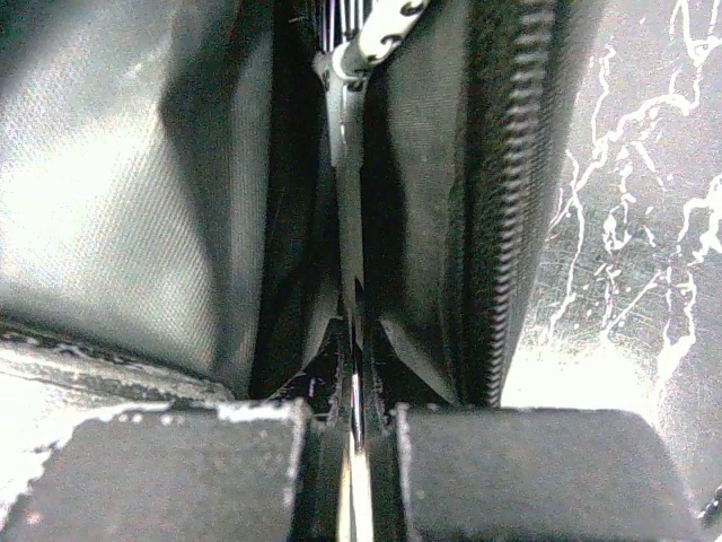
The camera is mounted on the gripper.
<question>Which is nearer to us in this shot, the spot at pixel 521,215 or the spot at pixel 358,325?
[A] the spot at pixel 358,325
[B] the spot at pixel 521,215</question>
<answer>B</answer>
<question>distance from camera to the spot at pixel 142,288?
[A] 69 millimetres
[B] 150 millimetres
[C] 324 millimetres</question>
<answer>A</answer>
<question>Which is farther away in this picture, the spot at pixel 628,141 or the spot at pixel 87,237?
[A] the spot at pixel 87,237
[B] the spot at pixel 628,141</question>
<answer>B</answer>
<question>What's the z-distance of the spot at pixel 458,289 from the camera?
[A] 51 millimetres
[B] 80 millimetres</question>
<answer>B</answer>
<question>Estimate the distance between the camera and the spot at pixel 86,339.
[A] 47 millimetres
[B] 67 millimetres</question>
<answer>B</answer>
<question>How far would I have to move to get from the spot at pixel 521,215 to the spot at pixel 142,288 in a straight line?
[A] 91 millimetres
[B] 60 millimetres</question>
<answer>B</answer>
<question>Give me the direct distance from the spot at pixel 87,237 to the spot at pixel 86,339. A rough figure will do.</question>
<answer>16 millimetres</answer>
